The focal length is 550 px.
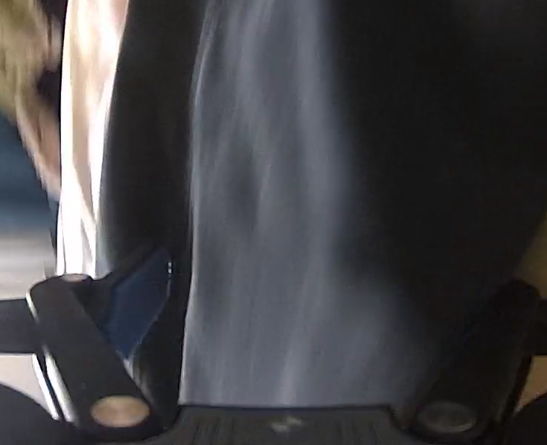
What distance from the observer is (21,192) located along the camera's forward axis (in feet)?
4.761

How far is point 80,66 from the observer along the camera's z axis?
38.6 cm

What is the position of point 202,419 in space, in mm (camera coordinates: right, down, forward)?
(-8, 24, 63)

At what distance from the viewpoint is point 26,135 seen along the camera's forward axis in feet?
3.784

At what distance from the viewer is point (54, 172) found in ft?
3.818

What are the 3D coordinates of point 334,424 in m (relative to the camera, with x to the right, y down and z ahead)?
(0.007, 0.024, 0.061)

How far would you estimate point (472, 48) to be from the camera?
11.3 centimetres

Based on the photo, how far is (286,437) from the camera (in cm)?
6.0

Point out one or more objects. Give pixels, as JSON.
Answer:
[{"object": "jeans", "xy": [370, 13]}]

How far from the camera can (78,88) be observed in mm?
396

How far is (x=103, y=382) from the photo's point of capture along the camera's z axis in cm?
6.8
